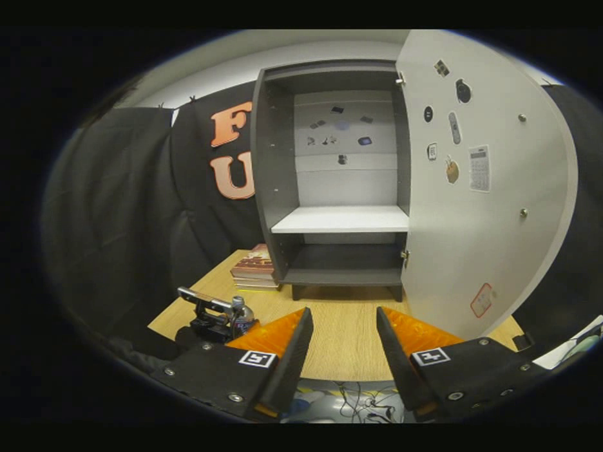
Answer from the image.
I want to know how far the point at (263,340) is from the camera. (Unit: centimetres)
Somewhere near 9.6 cm.
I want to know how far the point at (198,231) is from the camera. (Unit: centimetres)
Somewhere near 113.2 cm.
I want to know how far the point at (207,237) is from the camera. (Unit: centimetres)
Somewhere near 116.0 cm.
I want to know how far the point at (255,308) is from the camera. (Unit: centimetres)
Somewhere near 61.0 cm.
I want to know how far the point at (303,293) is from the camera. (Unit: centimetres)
Somewhere near 64.9 cm.
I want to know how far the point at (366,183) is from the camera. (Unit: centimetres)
Somewhere near 72.7 cm.
